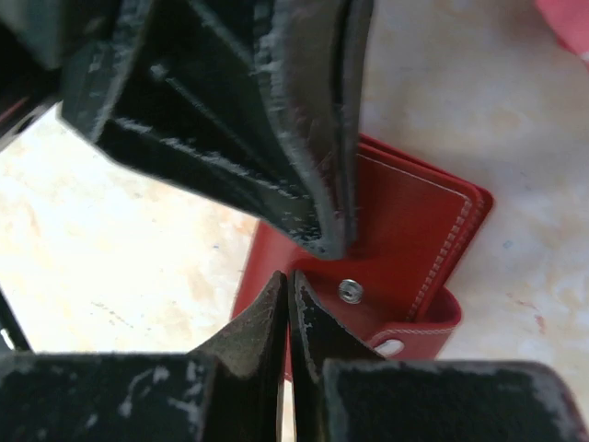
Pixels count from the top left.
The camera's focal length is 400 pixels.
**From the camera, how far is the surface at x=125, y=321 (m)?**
It's roughly 0.238 meters from the lens.

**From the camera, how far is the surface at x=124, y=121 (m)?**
It's roughly 0.084 meters from the lens.

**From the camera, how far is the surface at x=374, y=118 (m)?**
It's roughly 0.147 meters from the lens.

